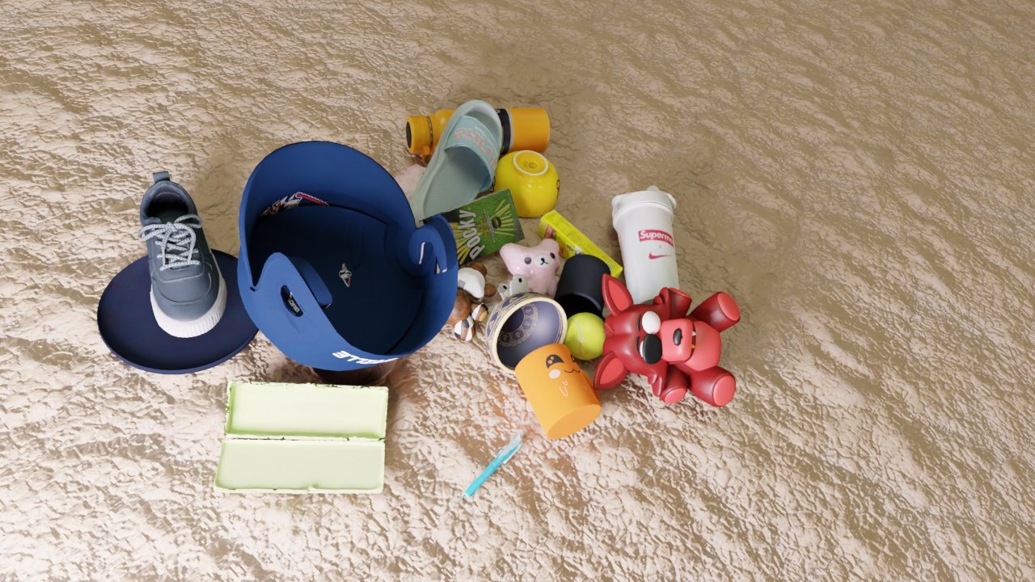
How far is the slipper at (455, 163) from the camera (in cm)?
112.9
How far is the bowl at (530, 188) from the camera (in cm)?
119.3
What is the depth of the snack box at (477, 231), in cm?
109.7
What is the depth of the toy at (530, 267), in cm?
108.7
